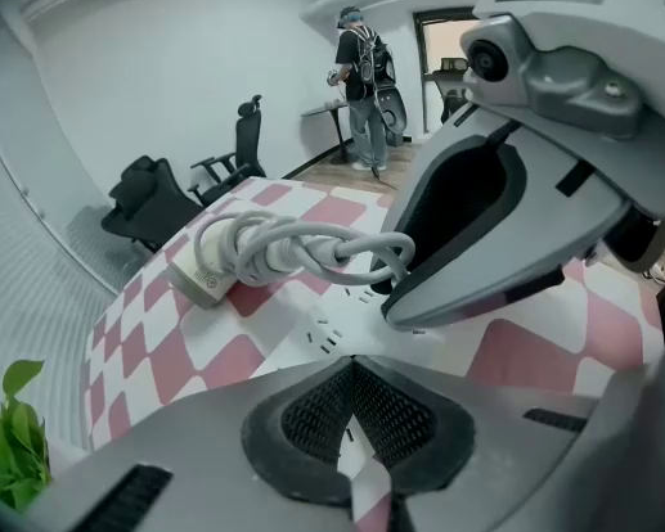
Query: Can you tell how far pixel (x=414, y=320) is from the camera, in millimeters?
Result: 93
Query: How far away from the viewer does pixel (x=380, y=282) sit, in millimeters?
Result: 116
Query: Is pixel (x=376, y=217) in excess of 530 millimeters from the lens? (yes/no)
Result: No
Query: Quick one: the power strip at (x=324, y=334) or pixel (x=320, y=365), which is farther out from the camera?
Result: power strip at (x=324, y=334)
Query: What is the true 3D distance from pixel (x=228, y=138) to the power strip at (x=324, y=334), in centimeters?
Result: 232.5
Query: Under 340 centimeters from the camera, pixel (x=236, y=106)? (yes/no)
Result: Yes
